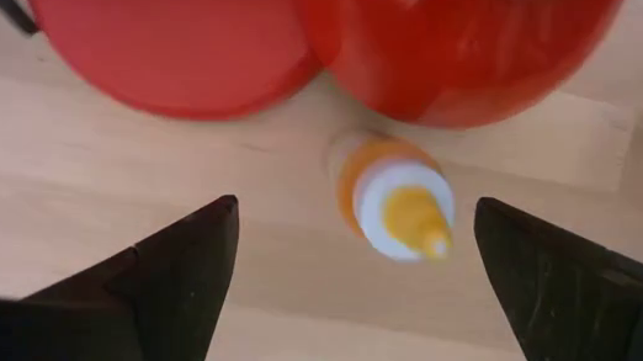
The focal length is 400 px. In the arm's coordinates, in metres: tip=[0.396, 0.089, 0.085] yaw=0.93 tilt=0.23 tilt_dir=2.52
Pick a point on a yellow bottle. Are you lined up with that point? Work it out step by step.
Yellow bottle: at (394, 195)
Where the gripper would land: (364, 213)
Error right in the picture ≈ 0.007 m
Error up in the picture ≈ 0.007 m
Picture right, in the arm's axes = (cos(yaw), sin(yaw)) = (cos(0.93), sin(0.93)) = (0.598, 0.802)
Picture up, in the arm's axes = (-sin(yaw), cos(yaw)) = (-0.802, 0.598)
Move = error right × picture right + error up × picture up = 0.007 × (0.598, 0.802) + 0.007 × (-0.802, 0.598) = (-0.001, 0.010) m
Goal = tip + move = (0.396, 0.089) + (-0.001, 0.010) = (0.395, 0.099) m
Length of the move = √((-0.001)² + 0.010²) = 0.010 m
Lined up (within 0.02 m)? 0.010 < 0.02, so yes
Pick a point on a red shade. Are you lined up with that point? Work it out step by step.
Red shade: at (457, 10)
Where the gripper would land: (364, 213)
Error right in the picture ≈ 0.028 m
Error up in the picture ≈ 0.057 m
Picture right, in the arm's axes = (cos(yaw), sin(yaw)) = (cos(0.93), sin(0.93)) = (0.598, 0.802)
Picture up, in the arm's axes = (-sin(yaw), cos(yaw)) = (-0.802, 0.598)
Move = error right × picture right + error up × picture up = 0.028 × (0.598, 0.802) + 0.057 × (-0.802, 0.598) = (-0.029, 0.057) m
Goal = tip + move = (0.396, 0.089) + (-0.029, 0.057) = (0.367, 0.146) m
Length of the move = √((-0.029)² + 0.057²) = 0.064 m
Lined up (within 0.02 m)? 0.064 ≥ 0.02, so no
